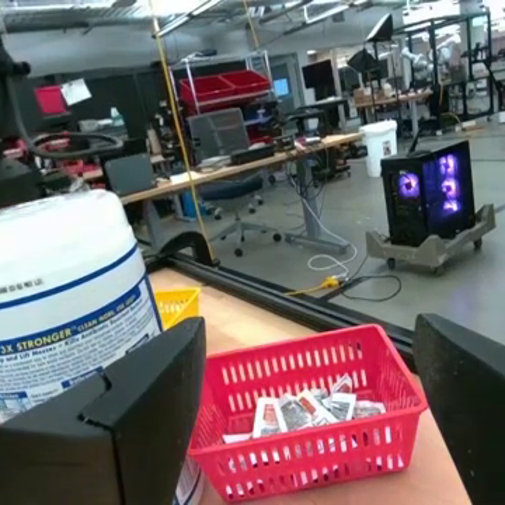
Input: Is the gripper lined up with the white tub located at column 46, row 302 to within 4.5 cm?
A. No B. Yes
Output: A
Input: How far is it, along the gripper's heading, from the fingertips to the white tub?
A. 1.7 cm B. 3.2 cm C. 0.9 cm D. 6.2 cm
Output: D
Input: What is the projected distance from the fingertips to the red tray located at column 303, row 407 along the approach direction?
A. 11.3 cm B. 7.1 cm C. 17.8 cm D. 28.1 cm
Output: C
Input: How should the TCP move vertically in its camera image, up or down, to point straight at the red tray?
A. down B. up
Output: A
